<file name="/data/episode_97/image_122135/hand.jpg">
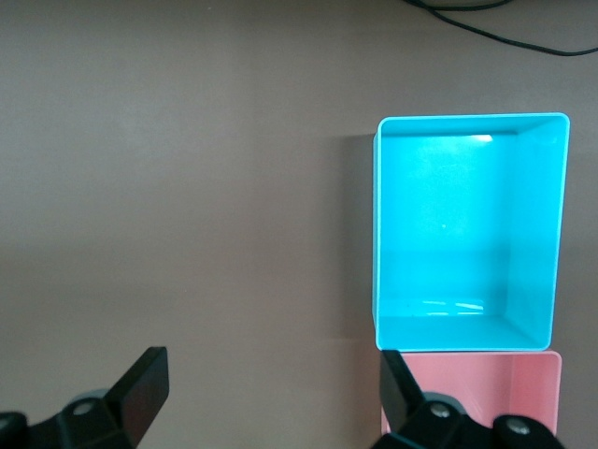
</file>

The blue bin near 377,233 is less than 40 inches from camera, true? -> yes
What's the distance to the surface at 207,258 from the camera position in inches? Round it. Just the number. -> 24
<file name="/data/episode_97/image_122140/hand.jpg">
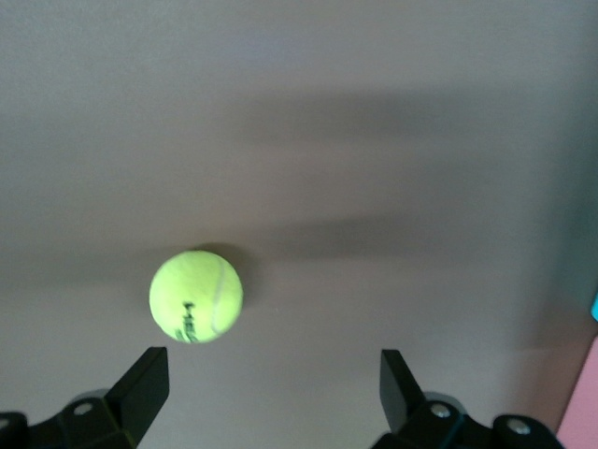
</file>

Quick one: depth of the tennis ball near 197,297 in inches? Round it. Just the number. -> 10
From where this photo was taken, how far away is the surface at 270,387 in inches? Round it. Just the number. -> 14
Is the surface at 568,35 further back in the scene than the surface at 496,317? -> no
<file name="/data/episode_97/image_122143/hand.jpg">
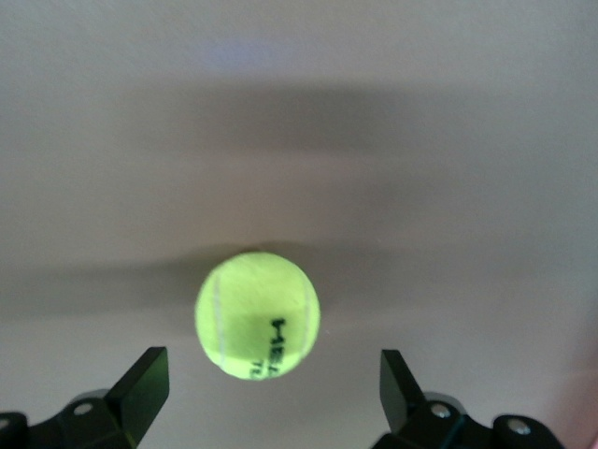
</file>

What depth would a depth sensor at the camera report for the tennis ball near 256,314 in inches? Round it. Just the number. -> 7
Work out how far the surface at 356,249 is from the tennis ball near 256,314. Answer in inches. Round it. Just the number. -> 3
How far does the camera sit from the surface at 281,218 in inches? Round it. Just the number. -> 8
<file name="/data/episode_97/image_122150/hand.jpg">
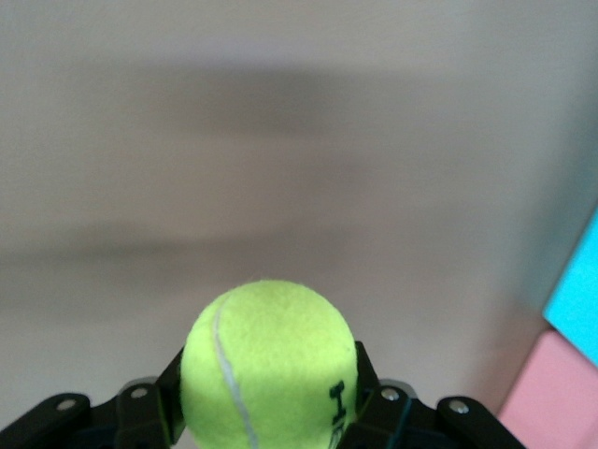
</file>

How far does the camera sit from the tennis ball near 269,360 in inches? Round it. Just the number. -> 4
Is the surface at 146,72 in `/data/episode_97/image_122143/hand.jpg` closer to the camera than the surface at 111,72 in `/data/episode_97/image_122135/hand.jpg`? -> yes
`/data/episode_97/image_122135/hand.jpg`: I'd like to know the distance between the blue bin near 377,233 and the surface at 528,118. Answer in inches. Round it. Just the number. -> 9
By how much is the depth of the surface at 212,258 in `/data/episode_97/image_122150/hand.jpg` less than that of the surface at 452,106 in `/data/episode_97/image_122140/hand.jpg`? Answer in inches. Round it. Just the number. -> 2
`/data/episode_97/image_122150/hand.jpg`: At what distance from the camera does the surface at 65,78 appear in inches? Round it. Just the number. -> 6
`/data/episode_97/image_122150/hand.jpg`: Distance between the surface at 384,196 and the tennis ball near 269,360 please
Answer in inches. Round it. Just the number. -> 6
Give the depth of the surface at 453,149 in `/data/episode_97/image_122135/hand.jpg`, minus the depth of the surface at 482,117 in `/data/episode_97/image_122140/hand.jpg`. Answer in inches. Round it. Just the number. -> 11
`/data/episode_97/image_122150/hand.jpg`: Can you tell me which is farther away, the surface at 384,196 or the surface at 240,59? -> surface at 384,196
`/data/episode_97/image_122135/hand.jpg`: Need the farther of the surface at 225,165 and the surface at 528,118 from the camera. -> surface at 225,165
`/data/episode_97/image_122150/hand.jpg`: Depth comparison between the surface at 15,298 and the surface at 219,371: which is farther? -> surface at 15,298
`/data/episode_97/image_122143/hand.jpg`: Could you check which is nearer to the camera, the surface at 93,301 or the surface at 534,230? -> surface at 93,301
